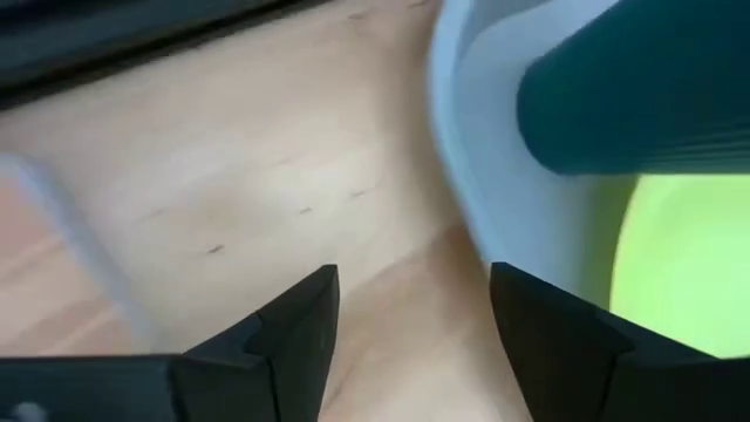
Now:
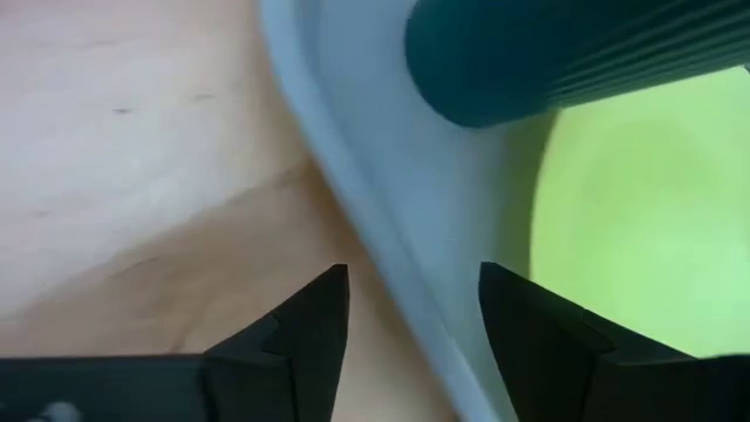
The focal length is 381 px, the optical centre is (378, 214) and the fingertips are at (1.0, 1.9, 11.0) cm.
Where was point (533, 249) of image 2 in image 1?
[613, 300]
